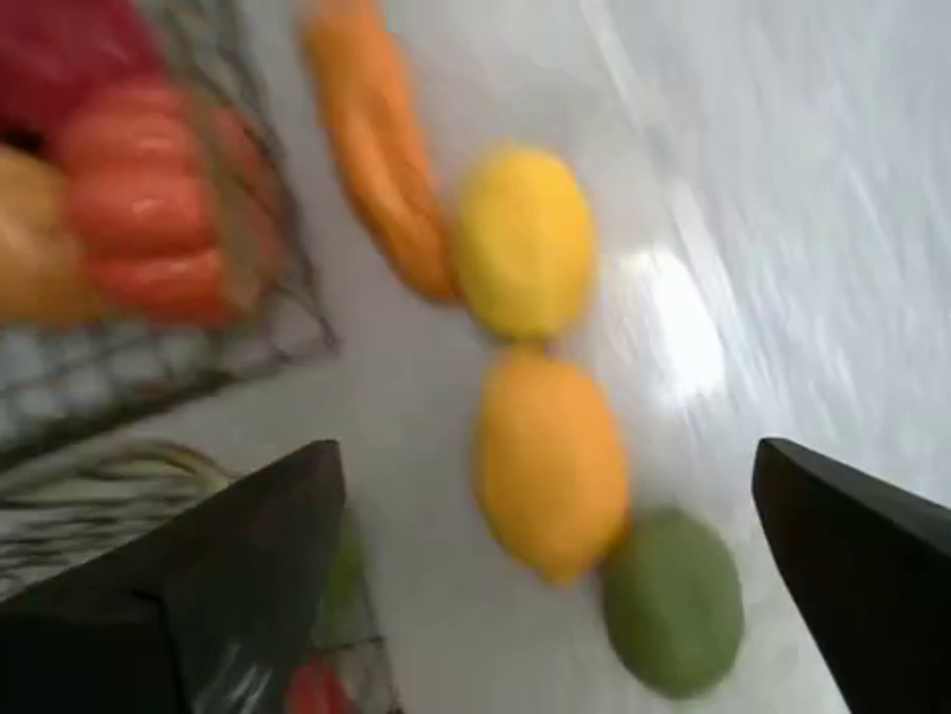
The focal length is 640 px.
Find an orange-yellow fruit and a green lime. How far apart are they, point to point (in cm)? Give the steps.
Orange-yellow fruit: pixel (549, 461), depth ≈ 20.6 cm
Green lime: pixel (674, 599), depth ≈ 20.8 cm
Gap across the image ≈ 6.1 cm
Depth gap = 20.8 − 20.6 = 0.2 cm
Straight-line distance = √(gap across the image² + depth gap²) = √(6.1² + 0.2²) = 6.1 cm
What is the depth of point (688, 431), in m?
0.243
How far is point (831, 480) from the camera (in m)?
0.086
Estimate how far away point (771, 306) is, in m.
0.241
